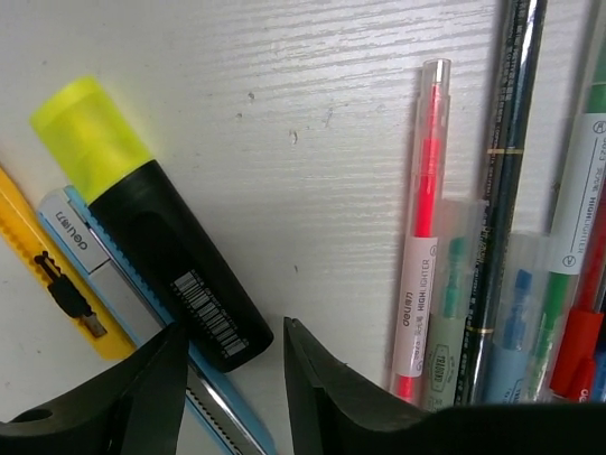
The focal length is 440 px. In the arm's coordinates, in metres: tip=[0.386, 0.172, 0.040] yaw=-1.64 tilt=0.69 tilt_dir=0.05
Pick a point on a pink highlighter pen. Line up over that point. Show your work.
Pink highlighter pen: at (419, 224)
Going straight down, the gripper lands at: (235, 329)
Offset right in the picture ≈ 0.060 m
Offset up in the picture ≈ 0.034 m
Picture right, in the arm's axes = (cos(yaw), sin(yaw)) = (cos(-1.64), sin(-1.64)) = (-0.069, -0.998)
Picture up, in the arm's axes = (-sin(yaw), cos(yaw)) = (0.998, -0.069)
Move = offset right × picture right + offset up × picture up = 0.060 × (-0.069, -0.998) + 0.034 × (0.998, -0.069) = (0.030, -0.062) m
Goal = tip + move = (0.386, 0.172) + (0.030, -0.062) = (0.416, 0.110) m
Distance to move = √(0.030² + (-0.062)²) = 0.069 m
Lined up before the move (within 0.02 m)? 0.069 ≥ 0.02, so no
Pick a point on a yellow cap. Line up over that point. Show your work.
Yellow cap: at (93, 139)
Going straight down, the gripper lands at: (235, 329)
Offset right in the picture ≈ -0.041 m
Offset up in the picture ≈ 0.062 m
Picture right, in the arm's axes = (cos(yaw), sin(yaw)) = (cos(-1.64), sin(-1.64)) = (-0.069, -0.998)
Picture up, in the arm's axes = (-sin(yaw), cos(yaw)) = (0.998, -0.069)
Move = offset right × picture right + offset up × picture up = -0.041 × (-0.069, -0.998) + 0.062 × (0.998, -0.069) = (0.065, 0.037) m
Goal = tip + move = (0.386, 0.172) + (0.065, 0.037) = (0.451, 0.209) m
Distance to move = √(0.065² + 0.037²) = 0.075 m
Lined up before the move (within 0.02 m)? 0.075 ≥ 0.02, so no
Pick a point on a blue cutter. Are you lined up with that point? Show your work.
Blue cutter: at (75, 230)
Going straight down, the gripper lands at: (235, 329)
Offset right in the picture ≈ -0.055 m
Offset up in the picture ≈ 0.033 m
Picture right, in the arm's axes = (cos(yaw), sin(yaw)) = (cos(-1.64), sin(-1.64)) = (-0.069, -0.998)
Picture up, in the arm's axes = (-sin(yaw), cos(yaw)) = (0.998, -0.069)
Move = offset right × picture right + offset up × picture up = -0.055 × (-0.069, -0.998) + 0.033 × (0.998, -0.069) = (0.037, 0.053) m
Goal = tip + move = (0.386, 0.172) + (0.037, 0.053) = (0.423, 0.225) m
Distance to move = √(0.037² + 0.053²) = 0.065 m
Lined up (within 0.02 m)? 0.065 ≥ 0.02, so no
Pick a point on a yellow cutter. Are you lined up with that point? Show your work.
Yellow cutter: at (2, 219)
Going straight down, the gripper lands at: (235, 329)
Offset right in the picture ≈ -0.083 m
Offset up in the picture ≈ 0.037 m
Picture right, in the arm's axes = (cos(yaw), sin(yaw)) = (cos(-1.64), sin(-1.64)) = (-0.069, -0.998)
Picture up, in the arm's axes = (-sin(yaw), cos(yaw)) = (0.998, -0.069)
Move = offset right × picture right + offset up × picture up = -0.083 × (-0.069, -0.998) + 0.037 × (0.998, -0.069) = (0.043, 0.080) m
Goal = tip + move = (0.386, 0.172) + (0.043, 0.080) = (0.429, 0.252) m
Distance to move = √(0.043² + 0.080²) = 0.091 m
Lined up (within 0.02 m)? 0.091 ≥ 0.02, so no
